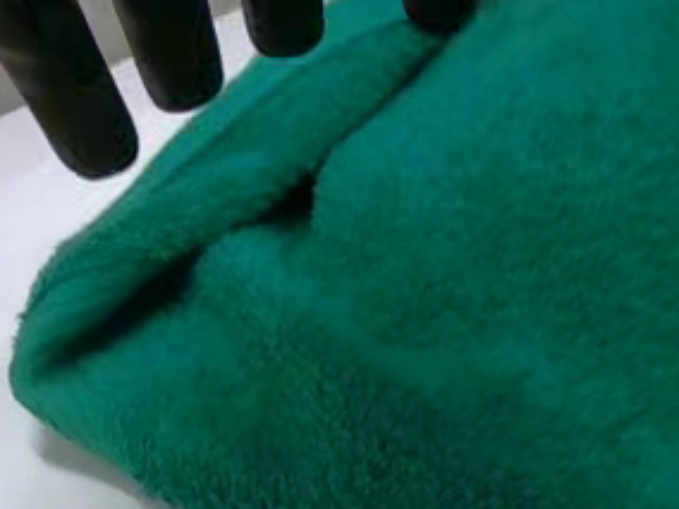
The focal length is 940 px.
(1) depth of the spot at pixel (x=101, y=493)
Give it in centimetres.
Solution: I'd estimate 27.8 centimetres.
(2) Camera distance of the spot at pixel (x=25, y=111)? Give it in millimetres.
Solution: Depth: 677 millimetres.
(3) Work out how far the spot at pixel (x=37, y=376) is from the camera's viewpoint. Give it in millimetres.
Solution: Depth: 288 millimetres.
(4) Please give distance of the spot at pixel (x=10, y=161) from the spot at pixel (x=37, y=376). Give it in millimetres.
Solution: Somewhere around 329 millimetres.
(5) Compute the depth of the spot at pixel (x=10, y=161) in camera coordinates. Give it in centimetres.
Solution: Estimated at 58.8 centimetres.
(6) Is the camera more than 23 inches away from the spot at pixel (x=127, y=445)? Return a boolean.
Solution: False
